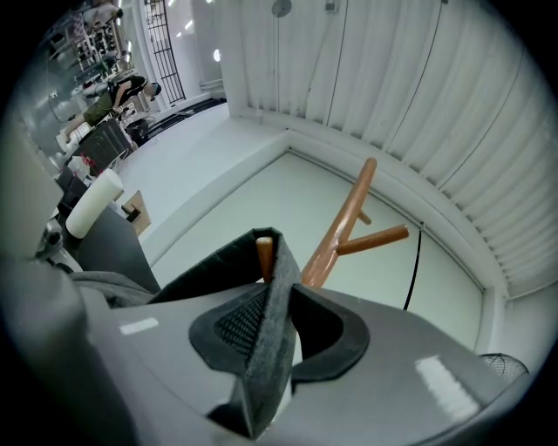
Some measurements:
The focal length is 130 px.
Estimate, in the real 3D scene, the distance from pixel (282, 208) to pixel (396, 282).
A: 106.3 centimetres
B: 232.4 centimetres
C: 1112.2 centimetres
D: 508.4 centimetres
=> A
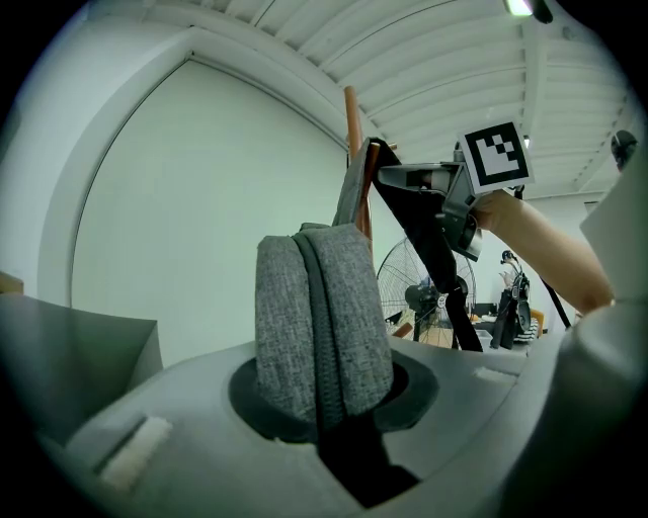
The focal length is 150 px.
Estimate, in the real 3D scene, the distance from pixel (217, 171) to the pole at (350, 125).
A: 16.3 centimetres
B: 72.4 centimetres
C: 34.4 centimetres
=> B
